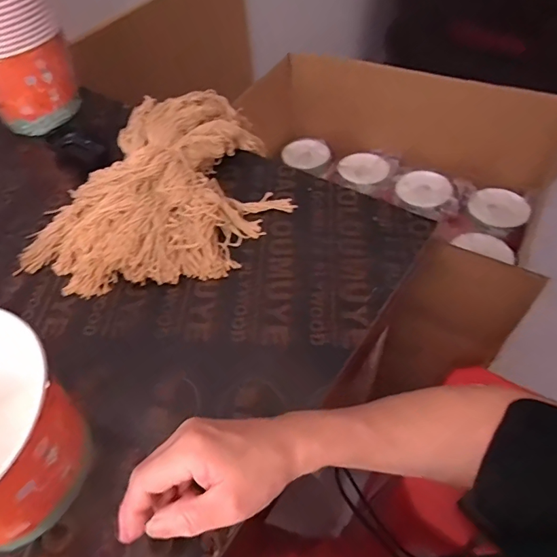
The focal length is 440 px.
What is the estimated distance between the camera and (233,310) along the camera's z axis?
478 millimetres

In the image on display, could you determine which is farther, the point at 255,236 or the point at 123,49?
the point at 123,49

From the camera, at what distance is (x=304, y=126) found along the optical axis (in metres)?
1.436

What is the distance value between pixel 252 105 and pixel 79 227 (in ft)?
3.439

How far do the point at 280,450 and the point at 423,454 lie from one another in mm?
113

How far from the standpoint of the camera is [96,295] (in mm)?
496

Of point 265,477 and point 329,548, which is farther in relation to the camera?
point 329,548

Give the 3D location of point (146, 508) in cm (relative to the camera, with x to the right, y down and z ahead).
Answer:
(-8.9, 15.4, 29.1)

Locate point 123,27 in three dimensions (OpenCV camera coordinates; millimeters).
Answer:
(-353, -572, 968)

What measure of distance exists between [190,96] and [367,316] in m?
0.417

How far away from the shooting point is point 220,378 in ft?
1.409

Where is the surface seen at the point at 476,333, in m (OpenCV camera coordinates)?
(0.346, 0.096, 0.812)

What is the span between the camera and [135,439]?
0.396 metres

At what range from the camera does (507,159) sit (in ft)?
3.804

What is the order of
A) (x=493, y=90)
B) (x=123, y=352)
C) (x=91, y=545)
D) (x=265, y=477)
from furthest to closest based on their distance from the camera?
(x=493, y=90)
(x=123, y=352)
(x=91, y=545)
(x=265, y=477)

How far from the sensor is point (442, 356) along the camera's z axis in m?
0.893

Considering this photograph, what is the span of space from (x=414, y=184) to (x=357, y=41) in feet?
5.815

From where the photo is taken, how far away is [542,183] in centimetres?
120.1

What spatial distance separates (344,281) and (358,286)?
0.017m

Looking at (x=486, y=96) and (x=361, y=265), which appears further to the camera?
(x=486, y=96)

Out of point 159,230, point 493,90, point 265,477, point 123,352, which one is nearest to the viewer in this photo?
point 265,477

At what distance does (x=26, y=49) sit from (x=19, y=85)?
5.6 cm

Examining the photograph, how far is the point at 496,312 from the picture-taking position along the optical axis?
75.5cm
